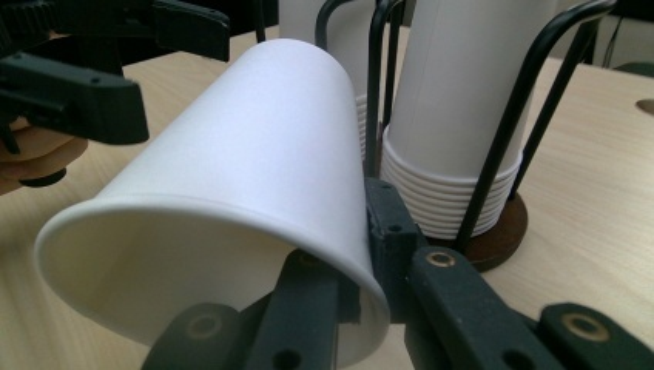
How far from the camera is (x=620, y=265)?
19.0cm

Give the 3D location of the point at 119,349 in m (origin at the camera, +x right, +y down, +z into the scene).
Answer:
(-0.100, 0.080, 0.160)

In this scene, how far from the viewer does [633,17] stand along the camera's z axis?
763 mm

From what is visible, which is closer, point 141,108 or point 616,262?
point 141,108

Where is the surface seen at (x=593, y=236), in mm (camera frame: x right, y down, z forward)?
(166, 32, 207)

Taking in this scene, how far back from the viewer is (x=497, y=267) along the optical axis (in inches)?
7.52

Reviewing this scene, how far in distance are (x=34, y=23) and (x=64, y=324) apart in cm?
14.6

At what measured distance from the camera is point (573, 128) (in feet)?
0.999

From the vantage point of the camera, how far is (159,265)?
88mm

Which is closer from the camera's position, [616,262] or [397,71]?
[616,262]

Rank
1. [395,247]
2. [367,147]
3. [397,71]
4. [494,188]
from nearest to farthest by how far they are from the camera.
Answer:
[395,247]
[494,188]
[367,147]
[397,71]

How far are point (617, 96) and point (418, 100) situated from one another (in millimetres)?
332

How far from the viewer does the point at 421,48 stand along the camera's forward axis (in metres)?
0.149

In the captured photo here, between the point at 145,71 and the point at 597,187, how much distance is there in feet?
1.687

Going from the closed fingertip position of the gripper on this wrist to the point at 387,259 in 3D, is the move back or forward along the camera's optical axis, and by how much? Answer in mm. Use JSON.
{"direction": "back", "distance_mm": 42}

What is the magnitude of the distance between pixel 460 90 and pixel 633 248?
158mm

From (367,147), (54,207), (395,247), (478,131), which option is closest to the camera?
(395,247)

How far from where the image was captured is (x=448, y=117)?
0.153 meters

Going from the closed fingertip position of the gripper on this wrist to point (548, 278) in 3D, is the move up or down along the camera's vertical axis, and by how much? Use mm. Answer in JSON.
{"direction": "down", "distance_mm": 46}

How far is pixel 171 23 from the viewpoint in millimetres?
169

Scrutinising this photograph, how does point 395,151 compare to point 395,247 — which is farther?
point 395,151

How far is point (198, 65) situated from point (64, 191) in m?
0.268

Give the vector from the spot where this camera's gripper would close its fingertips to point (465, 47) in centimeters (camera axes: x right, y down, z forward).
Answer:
(4.7, -6.2, 2.3)

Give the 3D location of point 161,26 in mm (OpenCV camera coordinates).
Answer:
(-84, -80, 170)

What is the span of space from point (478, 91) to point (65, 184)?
0.992 feet

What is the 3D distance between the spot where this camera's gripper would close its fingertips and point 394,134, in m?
0.084

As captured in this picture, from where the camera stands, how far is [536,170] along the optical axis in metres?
0.260
